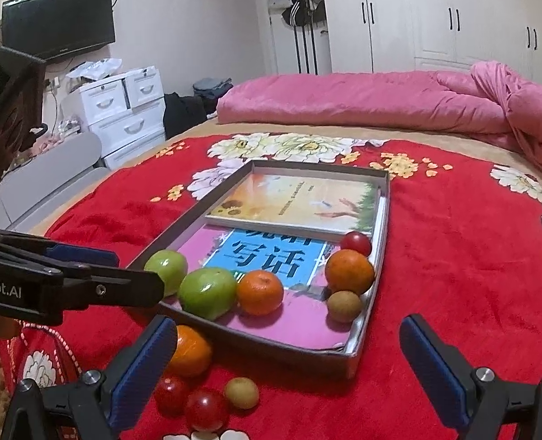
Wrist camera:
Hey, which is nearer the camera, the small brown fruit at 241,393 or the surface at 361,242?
Going with the small brown fruit at 241,393.

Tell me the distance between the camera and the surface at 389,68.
The camera is 2.12 m from the surface at 389,68.

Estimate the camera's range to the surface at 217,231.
It's roughly 0.34 m from the lens.

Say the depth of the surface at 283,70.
Looks like 3.16 m.

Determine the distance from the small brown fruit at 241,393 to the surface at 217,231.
It comes to 0.21 m.

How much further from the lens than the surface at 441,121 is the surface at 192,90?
1.62 m.

